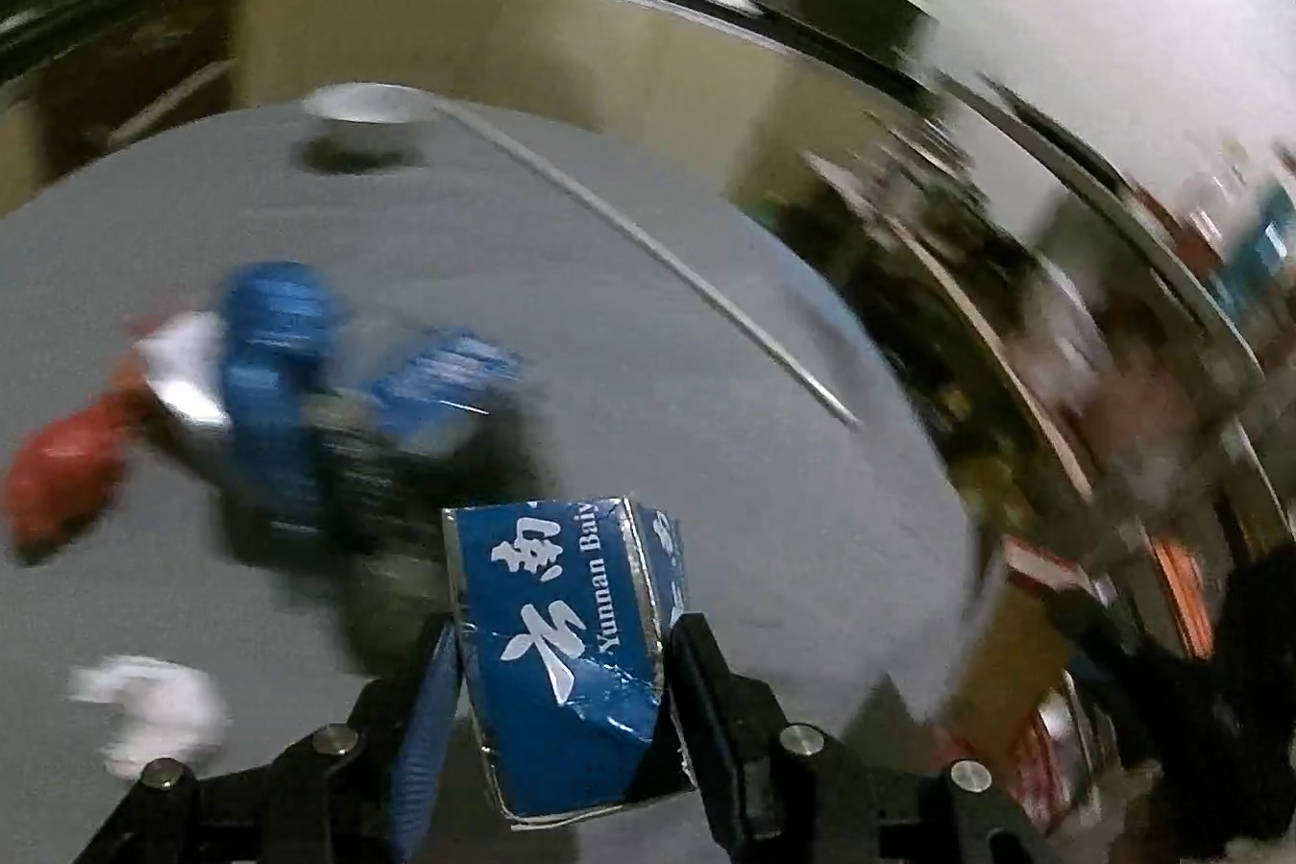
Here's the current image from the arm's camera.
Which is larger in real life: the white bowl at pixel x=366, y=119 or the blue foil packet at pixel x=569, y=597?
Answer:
The white bowl
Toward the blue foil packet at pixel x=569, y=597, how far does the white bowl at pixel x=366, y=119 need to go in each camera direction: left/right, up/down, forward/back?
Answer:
Right: 16.2 cm, then down: 31.8 cm, then back: 29.4 cm
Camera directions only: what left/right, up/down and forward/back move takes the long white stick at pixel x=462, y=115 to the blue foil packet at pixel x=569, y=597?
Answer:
Right: 10.1 cm, then down: 38.8 cm, then back: 40.2 cm
